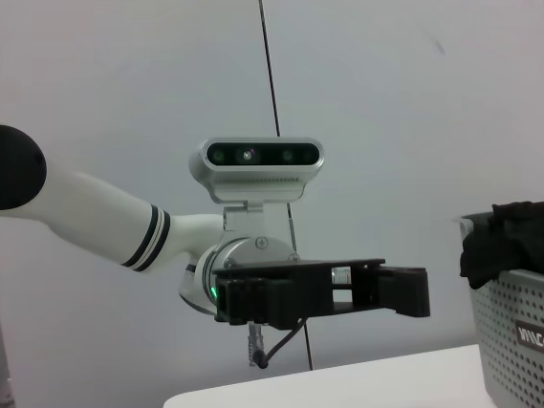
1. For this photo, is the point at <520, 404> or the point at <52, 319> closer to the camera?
The point at <520, 404>.
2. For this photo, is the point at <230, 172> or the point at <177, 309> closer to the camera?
The point at <230, 172>.
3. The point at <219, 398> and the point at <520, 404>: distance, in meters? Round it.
Approx. 0.35 m.
